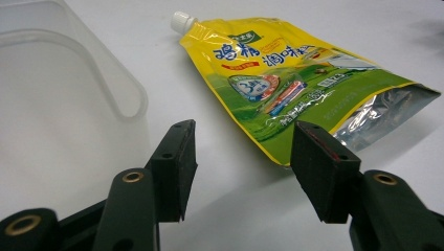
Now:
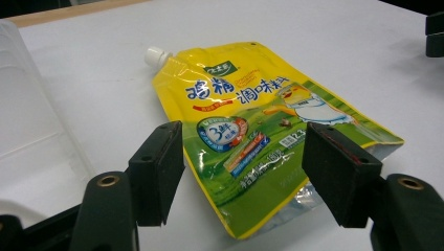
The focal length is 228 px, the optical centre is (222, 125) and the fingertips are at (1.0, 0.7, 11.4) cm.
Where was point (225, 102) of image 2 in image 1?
[252, 64]
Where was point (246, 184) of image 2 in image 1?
[287, 122]
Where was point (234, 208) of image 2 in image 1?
[275, 143]
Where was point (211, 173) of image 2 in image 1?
[247, 116]
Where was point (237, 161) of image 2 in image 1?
[274, 104]
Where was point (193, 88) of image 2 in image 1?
[220, 50]
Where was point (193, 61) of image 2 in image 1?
[217, 29]
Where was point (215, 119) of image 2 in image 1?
[244, 77]
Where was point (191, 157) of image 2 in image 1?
[226, 103]
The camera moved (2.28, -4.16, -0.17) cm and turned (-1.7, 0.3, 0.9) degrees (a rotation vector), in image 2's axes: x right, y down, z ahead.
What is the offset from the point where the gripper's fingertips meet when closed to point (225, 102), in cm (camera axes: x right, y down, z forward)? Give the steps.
Same point in image 1: (252, 64)
Lens distortion: small
With the camera's turn undone = (252, 64) rotated by (1.7, -0.3, -0.9) degrees = (250, 56)
Disparity in y = 56 − 102 = -46 px
Pixels from centre = 56 − 125 = -69 px
Depth = (focal length × move down − pixels from centre × move ahead) ÷ disparity = (228 × (-4.16) − (-69) × (-0.17)) ÷ (-46) = (-948.48 − 11.73) ÷ (-46) = -960.21 ÷ (-46) = 20.9 cm
Right of the camera = (x − centre x) × depth ÷ focal length = (225 − 222) × 20.9 ÷ 228 = 0.3 cm
Down from the camera = (y − centre y) × depth ÷ focal length = (102 − 125) × 20.9 ÷ 228 = -2.1 cm
Offset = (right, down, depth) − fingertips = (0.3, -2.1, 20.9) − (1.0, 0.7, 11.4) = (-0.7, -2.8, 9.5) cm
Between the fingers? no
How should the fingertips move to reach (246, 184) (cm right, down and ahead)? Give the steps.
Same point in image 1: (287, 122)
Lens distortion: small
With the camera's turn undone = (287, 122) rotated by (1.7, -0.3, -0.9) degrees = (286, 114)
Disparity in y = 114 − 184 = -70 px
Pixels from centre = 114 − 125 = -11 px
Depth = (focal length × move down − pixels from centre × move ahead) ÷ disparity = (228 × (-4.16) − (-11) × (-0.17)) ÷ (-70) = (-948.48 − 1.87) ÷ (-70) = -950.35 ÷ (-70) = 13.6 cm
Right of the camera = (x − centre x) × depth ÷ focal length = (246 − 222) × 13.6 ÷ 228 = 1.4 cm
Down from the camera = (y − centre y) × depth ÷ focal length = (184 − 125) × 13.6 ÷ 228 = 3.5 cm
Offset = (right, down, depth) − fingertips = (1.4, 3.5, 13.6) − (1.0, 0.7, 11.4) = (0.4, 2.8, 2.2) cm
Between the fingers? no
